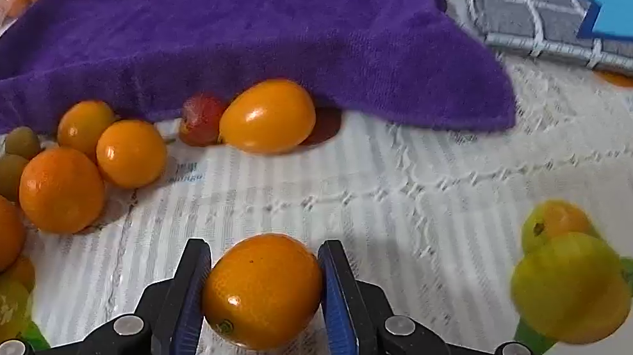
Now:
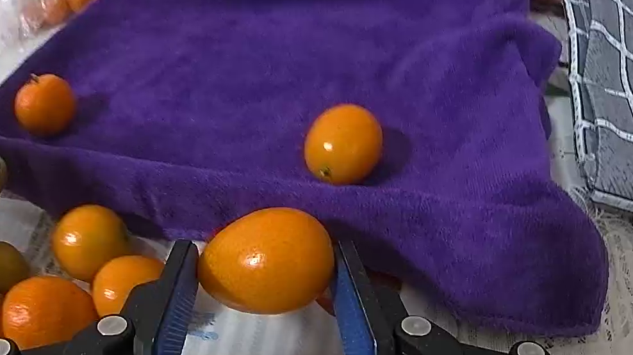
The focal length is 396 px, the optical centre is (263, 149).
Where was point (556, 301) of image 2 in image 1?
[468, 97]
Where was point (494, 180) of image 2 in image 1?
[396, 25]
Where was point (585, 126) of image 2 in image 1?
out of view
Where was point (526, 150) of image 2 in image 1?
[418, 3]
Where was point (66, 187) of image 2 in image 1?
[62, 99]
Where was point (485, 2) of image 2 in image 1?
out of view
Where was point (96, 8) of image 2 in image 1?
out of view
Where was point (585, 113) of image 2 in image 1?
out of view
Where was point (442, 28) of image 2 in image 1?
out of view
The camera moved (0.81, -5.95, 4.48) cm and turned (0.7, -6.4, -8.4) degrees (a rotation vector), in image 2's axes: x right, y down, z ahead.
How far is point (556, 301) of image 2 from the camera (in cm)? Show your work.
Match in image 1: (468, 97)
Lens distortion: too large to triangulate
Estimated depth ≈ 10.2 cm
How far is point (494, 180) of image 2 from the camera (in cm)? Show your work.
Match in image 1: (396, 25)
Lens distortion: too large to triangulate
Estimated depth ≈ 13.1 cm
